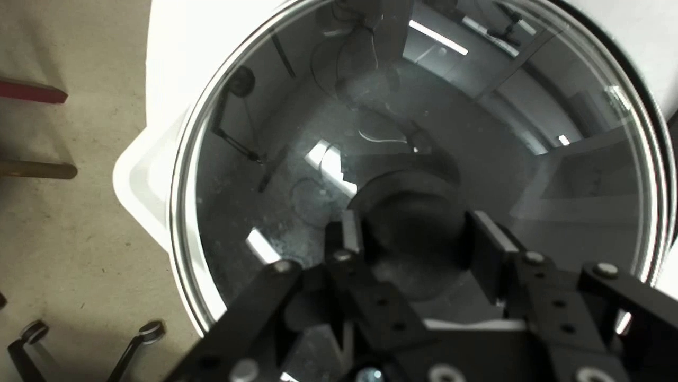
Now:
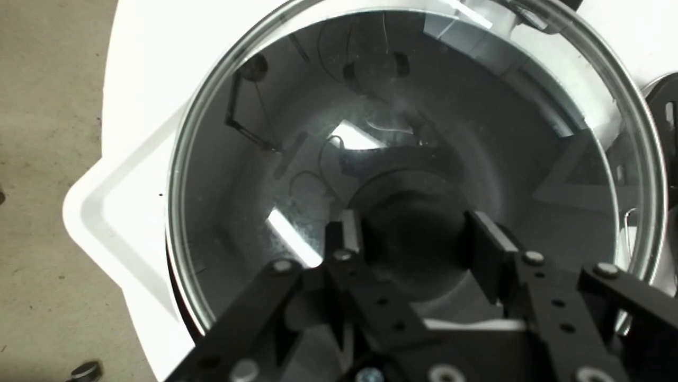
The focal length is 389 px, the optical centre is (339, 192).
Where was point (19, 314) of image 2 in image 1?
[94, 276]
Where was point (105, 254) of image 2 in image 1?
[150, 220]
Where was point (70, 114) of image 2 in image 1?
[129, 92]
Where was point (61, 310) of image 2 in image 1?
[128, 273]
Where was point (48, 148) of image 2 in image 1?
[112, 125]
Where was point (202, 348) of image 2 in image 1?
on the gripper
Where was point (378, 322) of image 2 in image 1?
on the gripper
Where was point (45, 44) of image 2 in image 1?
[105, 26]
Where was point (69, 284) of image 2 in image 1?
[134, 250]
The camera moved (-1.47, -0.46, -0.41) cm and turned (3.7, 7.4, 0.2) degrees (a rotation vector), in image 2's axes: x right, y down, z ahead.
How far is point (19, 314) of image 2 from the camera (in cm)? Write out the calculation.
Same point in image 1: (94, 276)
Lens distortion: small
Without the rotation = (94, 276) rotated by (-3.7, -7.4, -0.2) degrees = (12, 314)
Shift in x = 12 − 19 = -7 px, too small to triangulate
Depth by eye ≈ 106.0 cm
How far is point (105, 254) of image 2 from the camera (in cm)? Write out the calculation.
Same point in image 1: (150, 220)
Lens distortion: small
Without the rotation = (150, 220) rotated by (-3.7, -7.4, -0.2) degrees = (82, 249)
Shift in x = 82 − 105 = -23 px
Pixels from centre = 82 − 339 = -257 px
Depth = (focal length × move right − pixels from centre × move ahead) ÷ shift = (389 × (-1.47) − (-257) × (-0.41)) ÷ (-23) = (-571.83 − 105.37) ÷ (-23) = -677.2 ÷ (-23) = 29.4 cm
